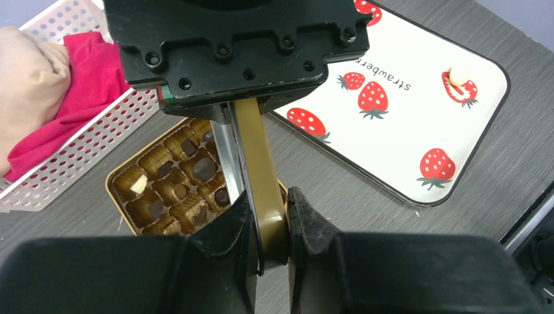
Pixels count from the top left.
Operator: What is the distance between the surface at x=511, y=61 and the surface at x=123, y=172, measured point to point, in centimeters? Round it.
Robot: 61
Operator: What's the range from the camera to the surface at x=240, y=250, in centimeters? Round it.
Robot: 9
Operator: Estimate how far from the lens the surface at x=123, y=172 is. [centimeters] Round it.
Robot: 38
Operator: camera to the surface at x=290, y=13 distance pls
[centimeters] Round it.
Robot: 9
Operator: Is the surface at x=304, y=33 at a shallower depth than the surface at x=34, y=152? Return a boolean.
Robot: true
Operator: Find the distance between the surface at x=304, y=33 and the surface at x=34, y=152. [centimeters] Round it.
Robot: 39
Operator: Distance of the surface at x=511, y=61 from camera < 20 cm? Return a boolean.
Robot: false
Operator: Depth to the surface at x=410, y=212, please. [centimeters] Round it.
Robot: 39
